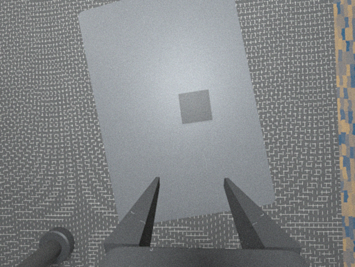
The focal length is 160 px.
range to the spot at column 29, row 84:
46 centimetres
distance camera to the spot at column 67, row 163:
45 centimetres
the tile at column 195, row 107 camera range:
41 centimetres
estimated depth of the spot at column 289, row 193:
40 centimetres
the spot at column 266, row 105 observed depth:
40 centimetres
